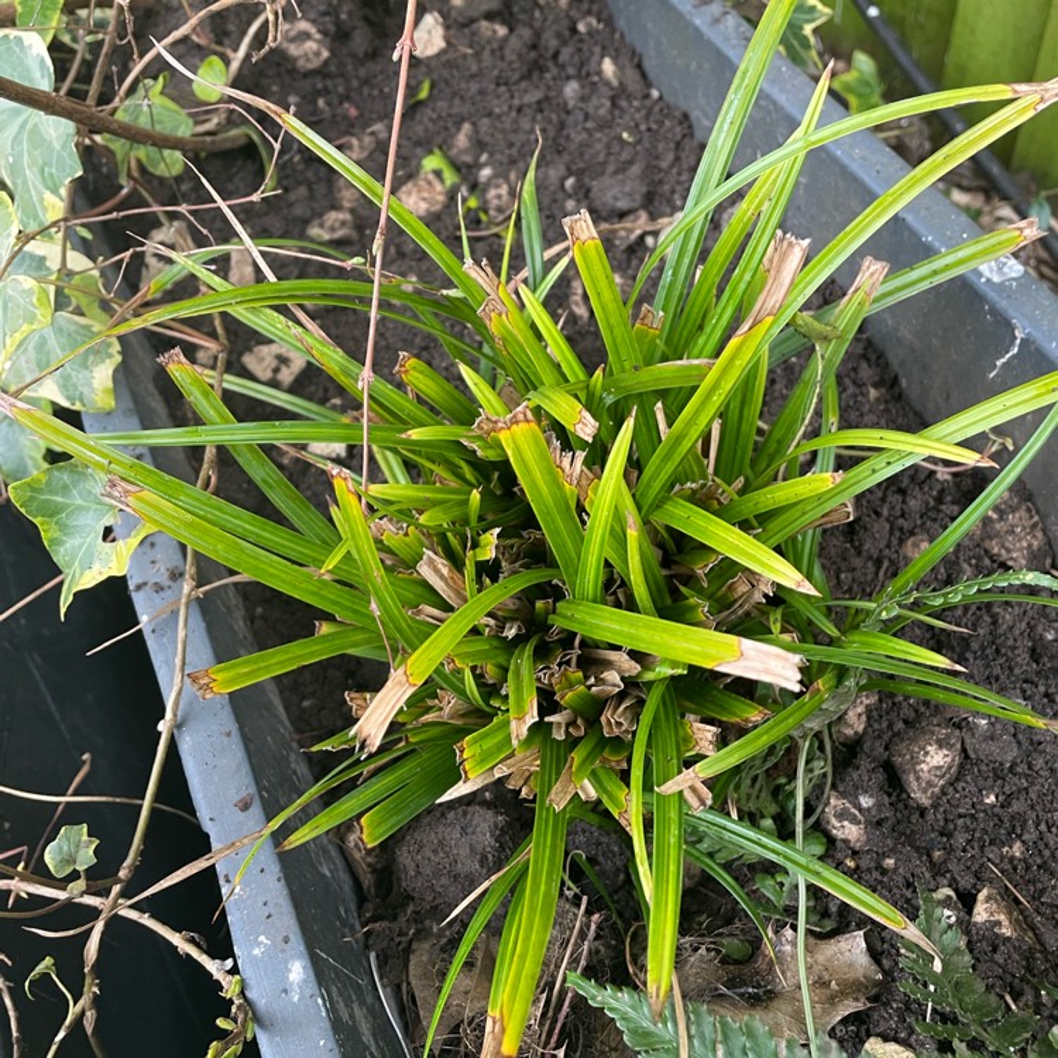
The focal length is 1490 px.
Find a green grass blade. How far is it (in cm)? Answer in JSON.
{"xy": [663, 852], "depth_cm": 52.9}
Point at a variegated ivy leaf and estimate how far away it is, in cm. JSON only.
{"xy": [75, 525], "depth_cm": 65.2}
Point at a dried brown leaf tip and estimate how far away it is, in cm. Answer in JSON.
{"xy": [777, 278], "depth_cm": 56.0}
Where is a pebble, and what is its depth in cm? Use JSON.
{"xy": [927, 761], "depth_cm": 63.0}
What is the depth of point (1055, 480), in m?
0.646
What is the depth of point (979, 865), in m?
0.614
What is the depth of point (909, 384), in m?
0.713
